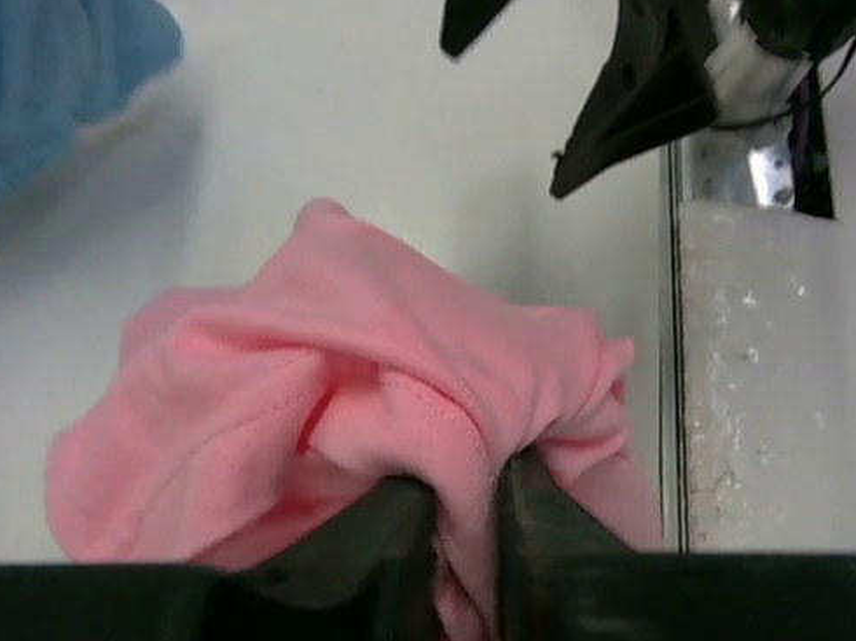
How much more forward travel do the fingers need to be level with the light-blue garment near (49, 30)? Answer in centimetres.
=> 26.7
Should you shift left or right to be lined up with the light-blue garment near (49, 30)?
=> left
